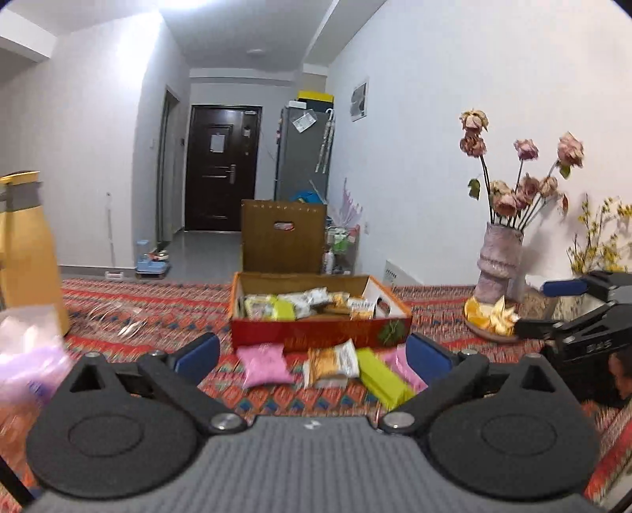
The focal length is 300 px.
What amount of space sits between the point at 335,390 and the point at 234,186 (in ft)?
15.178

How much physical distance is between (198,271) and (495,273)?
2.792 m

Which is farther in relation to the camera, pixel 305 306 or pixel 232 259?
pixel 232 259

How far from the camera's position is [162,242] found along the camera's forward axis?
3704 mm

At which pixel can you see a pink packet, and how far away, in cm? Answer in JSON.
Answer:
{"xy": [264, 363], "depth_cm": 43.0}

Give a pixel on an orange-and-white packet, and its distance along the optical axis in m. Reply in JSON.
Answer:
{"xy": [331, 363], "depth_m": 0.425}

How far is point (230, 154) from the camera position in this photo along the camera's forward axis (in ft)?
14.523

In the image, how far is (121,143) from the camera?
7.014 ft

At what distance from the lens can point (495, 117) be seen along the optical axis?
0.857 meters

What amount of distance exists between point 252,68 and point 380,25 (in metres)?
2.754

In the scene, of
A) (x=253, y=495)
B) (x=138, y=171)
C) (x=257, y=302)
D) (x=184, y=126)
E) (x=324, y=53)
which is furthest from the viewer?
(x=184, y=126)

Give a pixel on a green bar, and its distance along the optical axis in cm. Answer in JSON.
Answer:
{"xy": [381, 379], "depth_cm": 40.6}

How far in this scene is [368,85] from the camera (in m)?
2.044

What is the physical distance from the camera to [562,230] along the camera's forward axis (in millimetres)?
625

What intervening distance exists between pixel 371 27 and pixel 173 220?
364.5 centimetres

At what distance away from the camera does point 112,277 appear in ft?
7.834

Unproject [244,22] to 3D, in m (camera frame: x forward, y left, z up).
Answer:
(2.373, 0.763, 2.635)

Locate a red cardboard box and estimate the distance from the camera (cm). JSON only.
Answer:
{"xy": [320, 333], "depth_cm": 48.9}

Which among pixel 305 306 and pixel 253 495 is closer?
pixel 253 495

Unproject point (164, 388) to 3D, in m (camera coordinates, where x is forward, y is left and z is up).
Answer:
(0.068, 0.041, -0.035)

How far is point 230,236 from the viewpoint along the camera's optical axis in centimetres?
441.8
